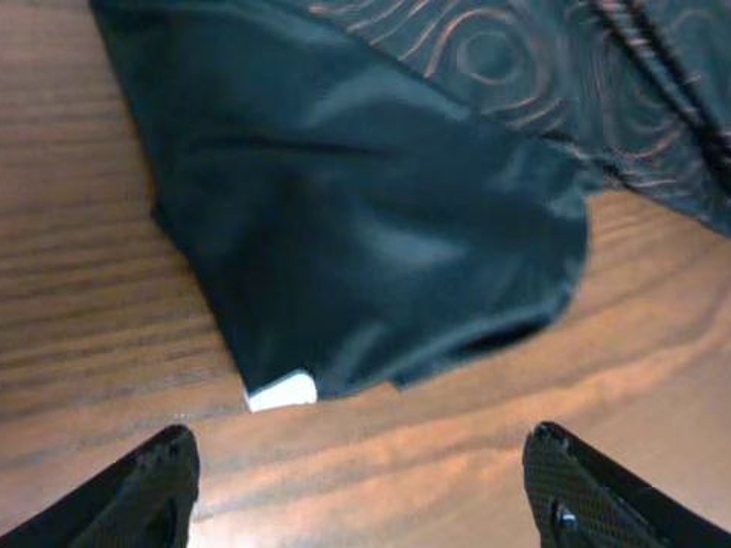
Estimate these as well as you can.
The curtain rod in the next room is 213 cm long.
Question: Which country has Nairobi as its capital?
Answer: Kenya

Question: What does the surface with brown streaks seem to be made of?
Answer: Wood, or something wood-look

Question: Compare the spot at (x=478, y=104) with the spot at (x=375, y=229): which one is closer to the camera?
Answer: The spot at (x=375, y=229).

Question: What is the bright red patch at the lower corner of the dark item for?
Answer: The patch is white, not red; its purpose isn't clear

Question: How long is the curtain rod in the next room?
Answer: 213 cm

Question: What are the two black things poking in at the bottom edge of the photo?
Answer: The gripper's fingers

